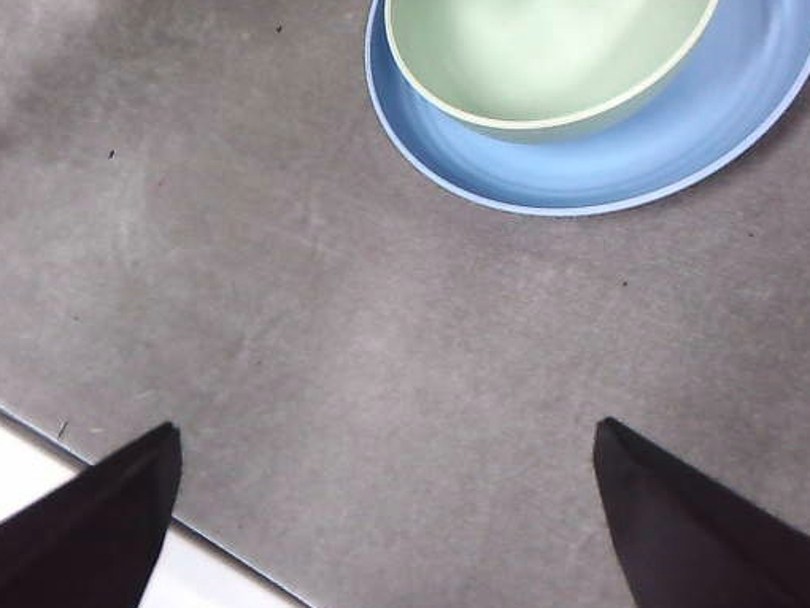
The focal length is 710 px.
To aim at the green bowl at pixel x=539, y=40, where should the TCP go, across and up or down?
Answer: 7.3 cm to the right, then 5.1 cm up.
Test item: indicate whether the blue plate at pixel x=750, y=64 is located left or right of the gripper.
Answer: Right.
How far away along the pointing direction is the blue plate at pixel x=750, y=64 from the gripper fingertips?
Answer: About 21.5 cm.
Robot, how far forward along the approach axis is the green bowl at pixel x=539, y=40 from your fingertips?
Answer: About 25.9 cm.
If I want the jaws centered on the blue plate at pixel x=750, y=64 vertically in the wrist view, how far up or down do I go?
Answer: 4.4 cm up.
